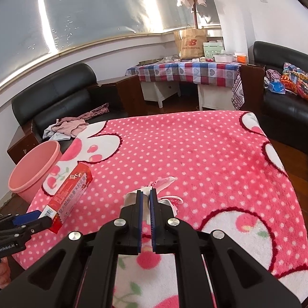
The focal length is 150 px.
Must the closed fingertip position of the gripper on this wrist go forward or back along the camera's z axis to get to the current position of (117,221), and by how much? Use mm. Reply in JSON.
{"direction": "back", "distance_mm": 52}

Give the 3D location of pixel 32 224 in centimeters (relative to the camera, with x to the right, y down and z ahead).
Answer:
(-16.1, 9.6, 12.8)

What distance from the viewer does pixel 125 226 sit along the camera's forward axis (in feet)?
0.240

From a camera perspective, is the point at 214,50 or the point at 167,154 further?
the point at 214,50

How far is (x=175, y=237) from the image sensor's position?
2.73 inches

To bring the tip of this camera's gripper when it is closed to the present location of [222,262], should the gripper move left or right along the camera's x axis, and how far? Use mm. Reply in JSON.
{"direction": "right", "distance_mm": 37}

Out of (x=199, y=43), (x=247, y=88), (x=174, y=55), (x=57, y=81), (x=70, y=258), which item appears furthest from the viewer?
(x=174, y=55)

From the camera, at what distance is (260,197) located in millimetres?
170

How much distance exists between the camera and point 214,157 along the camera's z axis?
258 mm

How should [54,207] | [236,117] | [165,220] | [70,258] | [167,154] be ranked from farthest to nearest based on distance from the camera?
[236,117]
[167,154]
[54,207]
[165,220]
[70,258]

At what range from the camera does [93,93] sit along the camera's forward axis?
41.56 inches

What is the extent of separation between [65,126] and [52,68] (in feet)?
2.358

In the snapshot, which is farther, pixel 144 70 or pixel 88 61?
pixel 144 70

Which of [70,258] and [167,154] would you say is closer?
[70,258]

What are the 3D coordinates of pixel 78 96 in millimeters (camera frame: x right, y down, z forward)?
(-632, -493, 1047)

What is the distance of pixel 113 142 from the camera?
357 mm

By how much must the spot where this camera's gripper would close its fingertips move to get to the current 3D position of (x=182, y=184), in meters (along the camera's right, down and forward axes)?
(0.053, 0.010, 0.099)

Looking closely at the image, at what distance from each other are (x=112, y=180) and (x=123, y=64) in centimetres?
173.5

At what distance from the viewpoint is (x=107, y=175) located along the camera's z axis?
274mm

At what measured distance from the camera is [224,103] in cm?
115.9

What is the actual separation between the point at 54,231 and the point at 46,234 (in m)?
0.047

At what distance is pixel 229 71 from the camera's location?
893 millimetres

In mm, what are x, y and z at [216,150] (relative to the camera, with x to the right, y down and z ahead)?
(123, -6, 269)

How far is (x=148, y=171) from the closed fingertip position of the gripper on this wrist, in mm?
136

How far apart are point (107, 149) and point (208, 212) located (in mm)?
265

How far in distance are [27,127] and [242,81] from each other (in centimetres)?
146.5

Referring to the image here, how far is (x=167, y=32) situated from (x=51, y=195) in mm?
2328
